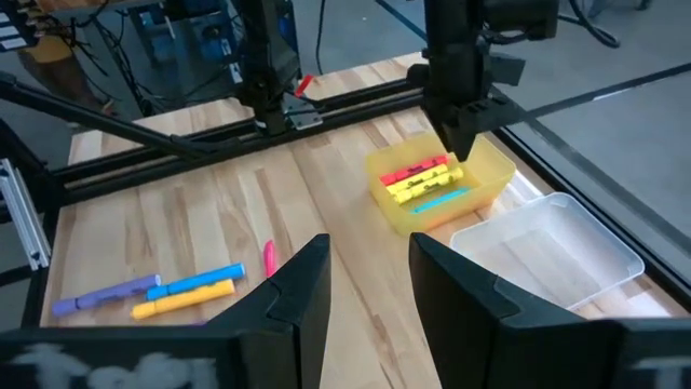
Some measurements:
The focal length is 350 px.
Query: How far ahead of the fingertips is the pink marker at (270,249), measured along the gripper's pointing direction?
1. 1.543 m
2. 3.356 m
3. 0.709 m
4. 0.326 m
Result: 4.
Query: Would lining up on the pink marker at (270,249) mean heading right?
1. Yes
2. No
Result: 2.
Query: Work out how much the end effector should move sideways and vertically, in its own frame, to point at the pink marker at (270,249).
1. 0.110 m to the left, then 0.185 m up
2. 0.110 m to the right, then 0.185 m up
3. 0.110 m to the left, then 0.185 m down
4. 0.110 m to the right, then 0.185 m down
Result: 3.
